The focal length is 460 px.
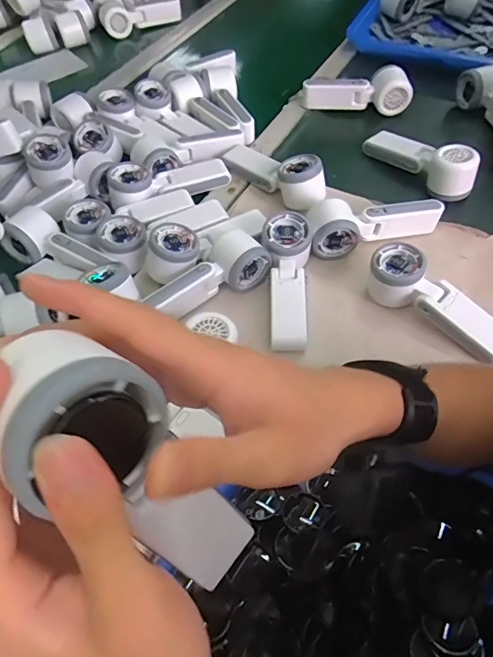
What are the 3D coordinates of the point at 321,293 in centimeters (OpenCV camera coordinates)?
(8.8, -4.1, 53.8)

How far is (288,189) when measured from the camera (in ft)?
1.97

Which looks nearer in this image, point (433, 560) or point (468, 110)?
point (433, 560)

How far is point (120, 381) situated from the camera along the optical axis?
15.9cm

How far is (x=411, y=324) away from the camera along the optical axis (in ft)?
1.68

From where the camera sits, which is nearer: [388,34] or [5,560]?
[5,560]

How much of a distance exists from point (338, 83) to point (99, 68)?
0.56 metres

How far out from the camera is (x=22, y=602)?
0.15m

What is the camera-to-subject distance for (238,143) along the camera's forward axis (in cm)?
67.9

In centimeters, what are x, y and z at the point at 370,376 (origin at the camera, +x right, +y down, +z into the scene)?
(7.4, 2.9, 27.4)

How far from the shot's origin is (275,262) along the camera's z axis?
0.54m

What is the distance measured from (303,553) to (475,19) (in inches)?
39.51

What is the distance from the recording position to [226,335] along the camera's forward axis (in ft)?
1.51

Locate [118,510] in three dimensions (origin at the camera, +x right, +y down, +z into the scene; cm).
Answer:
(-4.2, 6.0, 15.0)

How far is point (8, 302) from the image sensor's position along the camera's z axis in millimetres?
485

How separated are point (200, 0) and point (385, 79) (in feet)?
1.98

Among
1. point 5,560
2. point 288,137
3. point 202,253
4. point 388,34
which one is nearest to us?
point 5,560

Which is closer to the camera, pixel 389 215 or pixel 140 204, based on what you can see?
pixel 389 215

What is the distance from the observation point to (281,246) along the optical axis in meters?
0.53

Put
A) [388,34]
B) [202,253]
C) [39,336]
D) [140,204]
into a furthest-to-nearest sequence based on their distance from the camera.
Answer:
1. [388,34]
2. [140,204]
3. [202,253]
4. [39,336]

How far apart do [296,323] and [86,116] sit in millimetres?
491

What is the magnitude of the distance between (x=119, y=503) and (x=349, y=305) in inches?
16.62

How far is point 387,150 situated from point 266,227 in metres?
0.25
